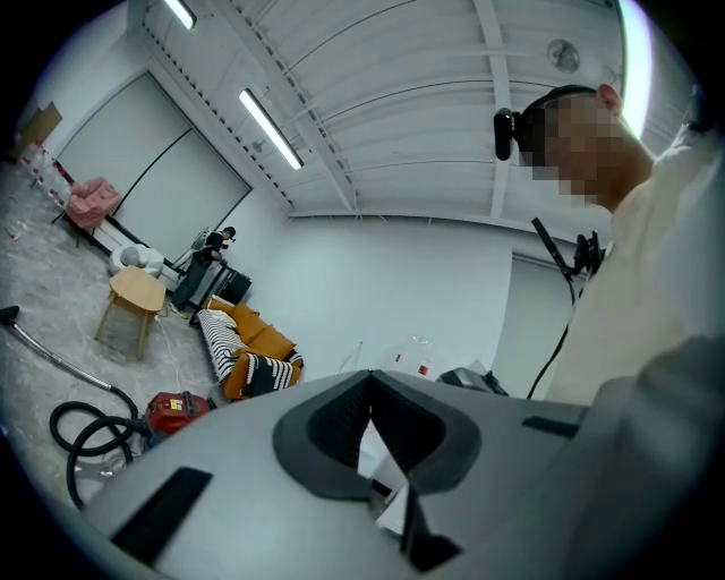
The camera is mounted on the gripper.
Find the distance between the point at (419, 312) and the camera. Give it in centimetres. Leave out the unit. 152.2
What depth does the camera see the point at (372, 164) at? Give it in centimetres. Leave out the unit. 181.8
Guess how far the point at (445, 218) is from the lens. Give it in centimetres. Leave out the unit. 178.6
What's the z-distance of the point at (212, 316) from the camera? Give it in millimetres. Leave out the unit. 1783
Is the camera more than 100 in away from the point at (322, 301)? No.
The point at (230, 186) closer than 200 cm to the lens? No.
